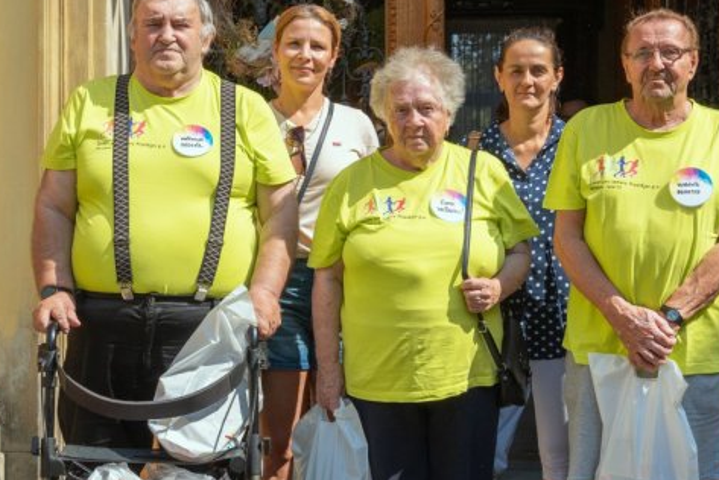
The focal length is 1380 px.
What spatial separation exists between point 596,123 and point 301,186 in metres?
1.01

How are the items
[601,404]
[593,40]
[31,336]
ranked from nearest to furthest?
1. [601,404]
2. [31,336]
3. [593,40]

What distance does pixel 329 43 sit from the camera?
4.59m

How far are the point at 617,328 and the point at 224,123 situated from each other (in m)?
1.29

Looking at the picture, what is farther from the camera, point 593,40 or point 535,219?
point 593,40

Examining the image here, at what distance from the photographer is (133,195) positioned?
3968 mm

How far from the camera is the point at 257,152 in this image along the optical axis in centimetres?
409

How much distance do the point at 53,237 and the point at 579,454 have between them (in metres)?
1.68

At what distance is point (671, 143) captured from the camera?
13.1 feet

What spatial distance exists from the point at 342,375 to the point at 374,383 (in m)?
0.18

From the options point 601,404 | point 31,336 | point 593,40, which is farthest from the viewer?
point 593,40

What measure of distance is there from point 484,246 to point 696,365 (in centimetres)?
71

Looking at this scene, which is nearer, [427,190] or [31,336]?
[427,190]

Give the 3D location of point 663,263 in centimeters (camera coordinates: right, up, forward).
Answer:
(87, -7, 393)

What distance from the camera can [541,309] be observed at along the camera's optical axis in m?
4.46

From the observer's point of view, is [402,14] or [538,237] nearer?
[538,237]

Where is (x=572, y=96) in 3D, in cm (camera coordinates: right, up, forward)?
(171, 116, 1105)

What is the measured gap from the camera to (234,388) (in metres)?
3.86

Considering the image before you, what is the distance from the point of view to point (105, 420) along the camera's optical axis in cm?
406

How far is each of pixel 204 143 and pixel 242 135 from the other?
0.13 m

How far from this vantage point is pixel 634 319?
3862 mm

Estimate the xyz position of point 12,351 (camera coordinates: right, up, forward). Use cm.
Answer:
(-125, -40, 502)

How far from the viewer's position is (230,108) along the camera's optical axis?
161 inches
